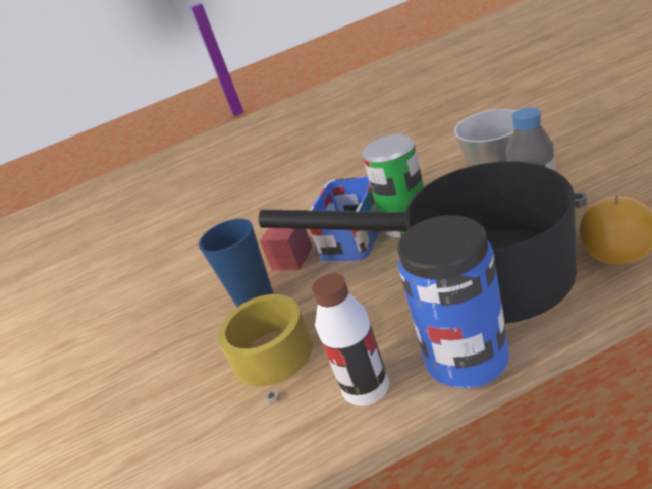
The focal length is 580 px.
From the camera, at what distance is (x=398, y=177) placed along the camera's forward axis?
0.704m

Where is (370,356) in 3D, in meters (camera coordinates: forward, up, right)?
(0.526, -0.101, 0.040)

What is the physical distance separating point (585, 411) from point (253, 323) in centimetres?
104.9

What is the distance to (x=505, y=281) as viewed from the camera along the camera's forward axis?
0.553 meters

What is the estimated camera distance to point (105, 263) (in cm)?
94.6

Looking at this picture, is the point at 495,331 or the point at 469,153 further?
the point at 469,153

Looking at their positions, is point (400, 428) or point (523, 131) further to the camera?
point (523, 131)

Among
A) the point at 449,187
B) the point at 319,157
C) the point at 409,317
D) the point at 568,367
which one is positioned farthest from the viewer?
the point at 319,157

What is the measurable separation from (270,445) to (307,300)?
208 millimetres

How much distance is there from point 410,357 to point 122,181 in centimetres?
86.1

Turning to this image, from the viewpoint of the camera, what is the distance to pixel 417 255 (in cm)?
47.4

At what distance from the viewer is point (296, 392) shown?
59.1 cm

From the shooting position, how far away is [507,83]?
1070 mm

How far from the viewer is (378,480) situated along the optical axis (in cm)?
139.0

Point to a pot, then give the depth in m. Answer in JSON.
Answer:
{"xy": [504, 216], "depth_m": 0.696}

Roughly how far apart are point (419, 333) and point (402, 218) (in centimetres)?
15.0

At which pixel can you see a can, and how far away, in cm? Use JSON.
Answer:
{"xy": [392, 173], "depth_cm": 70.1}

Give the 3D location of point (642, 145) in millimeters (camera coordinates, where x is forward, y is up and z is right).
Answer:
(777, 133, 425)

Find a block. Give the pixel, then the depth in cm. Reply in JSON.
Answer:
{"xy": [285, 248], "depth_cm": 75.3}

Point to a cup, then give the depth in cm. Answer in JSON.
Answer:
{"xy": [236, 260], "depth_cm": 65.2}

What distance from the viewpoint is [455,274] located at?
45.9cm
